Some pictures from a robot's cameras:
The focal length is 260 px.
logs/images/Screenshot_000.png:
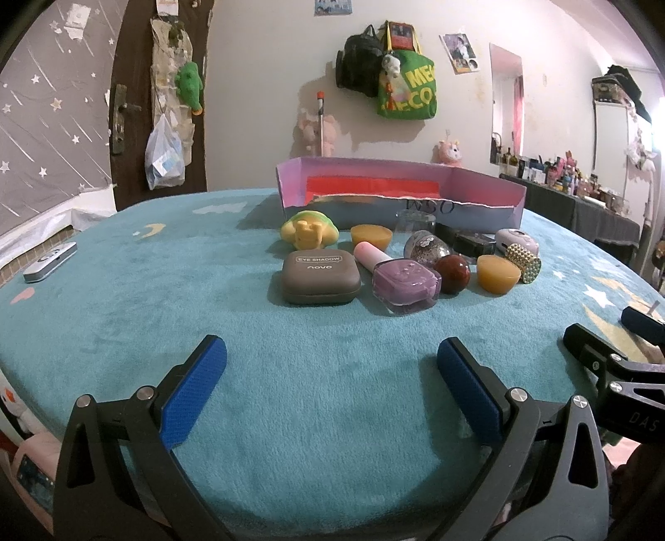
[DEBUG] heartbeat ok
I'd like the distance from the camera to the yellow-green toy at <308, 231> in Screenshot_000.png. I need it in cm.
19.8
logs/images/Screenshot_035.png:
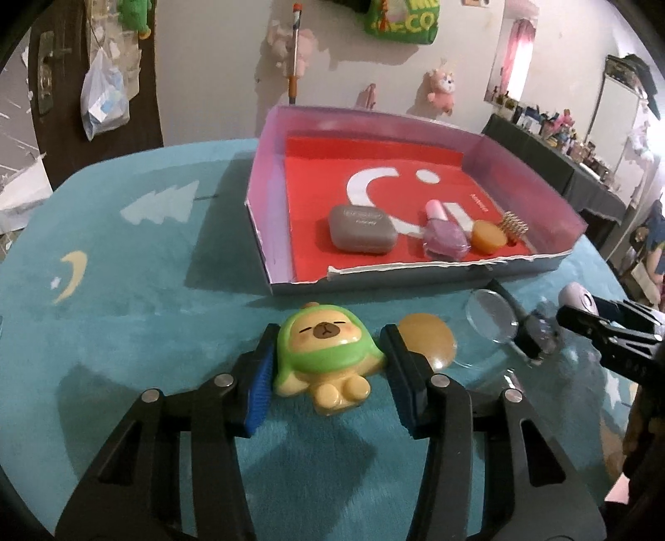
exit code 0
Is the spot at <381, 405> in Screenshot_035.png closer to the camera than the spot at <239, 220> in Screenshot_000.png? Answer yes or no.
Yes
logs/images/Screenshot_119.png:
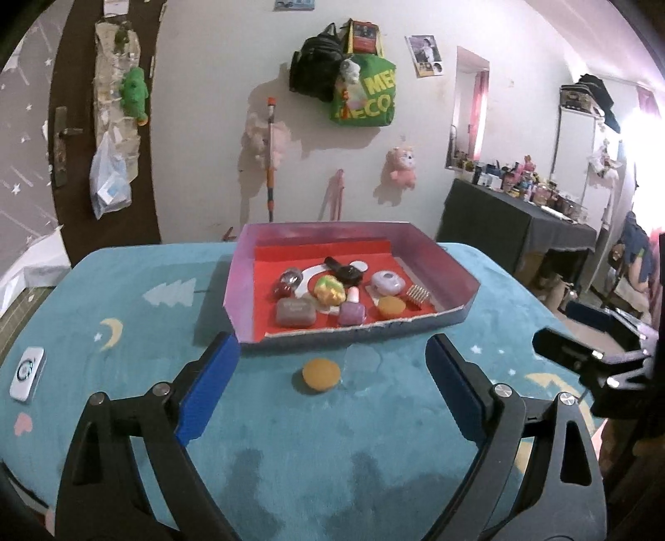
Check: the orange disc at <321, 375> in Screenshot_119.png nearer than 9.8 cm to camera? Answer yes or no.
No
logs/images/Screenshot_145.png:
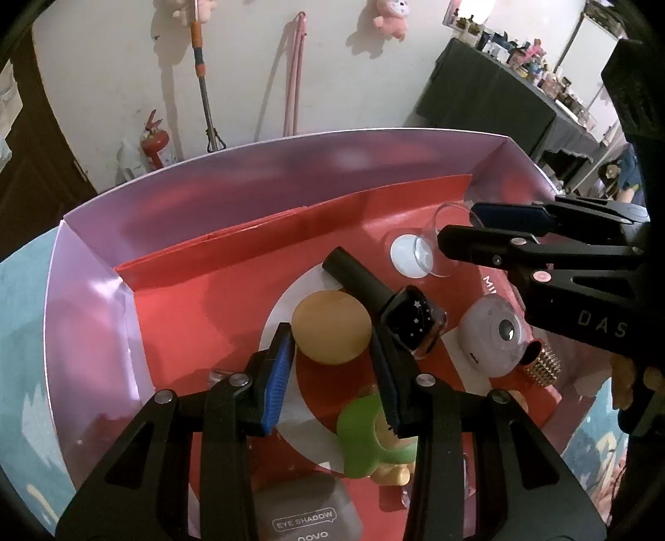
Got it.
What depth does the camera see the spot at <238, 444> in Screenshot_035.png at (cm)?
9.6
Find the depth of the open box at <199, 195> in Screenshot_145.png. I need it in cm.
10.9
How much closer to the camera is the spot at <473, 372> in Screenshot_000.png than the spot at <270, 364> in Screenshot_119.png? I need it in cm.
18.2
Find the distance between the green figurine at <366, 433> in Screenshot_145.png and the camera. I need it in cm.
8.7
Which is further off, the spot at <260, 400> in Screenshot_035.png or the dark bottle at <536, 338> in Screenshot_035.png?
dark bottle at <536, 338> in Screenshot_035.png
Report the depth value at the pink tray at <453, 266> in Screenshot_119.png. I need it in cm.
36.3
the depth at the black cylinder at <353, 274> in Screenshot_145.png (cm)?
13.9
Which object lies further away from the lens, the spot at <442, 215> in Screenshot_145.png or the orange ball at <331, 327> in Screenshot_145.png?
spot at <442, 215> in Screenshot_145.png
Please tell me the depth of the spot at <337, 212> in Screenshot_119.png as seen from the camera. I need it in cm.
142.8
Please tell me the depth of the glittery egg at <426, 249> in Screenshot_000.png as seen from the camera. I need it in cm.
17.3
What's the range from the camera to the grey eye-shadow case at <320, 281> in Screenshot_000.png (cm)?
14.8
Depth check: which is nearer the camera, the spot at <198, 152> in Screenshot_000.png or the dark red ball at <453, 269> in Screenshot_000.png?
dark red ball at <453, 269> in Screenshot_000.png
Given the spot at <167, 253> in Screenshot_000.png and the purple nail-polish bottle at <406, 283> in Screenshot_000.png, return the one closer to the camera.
purple nail-polish bottle at <406, 283> in Screenshot_000.png
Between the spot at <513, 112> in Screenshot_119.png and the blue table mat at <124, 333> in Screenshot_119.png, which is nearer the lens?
blue table mat at <124, 333> in Screenshot_119.png
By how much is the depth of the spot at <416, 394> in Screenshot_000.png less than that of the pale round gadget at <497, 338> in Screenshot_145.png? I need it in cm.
3.0
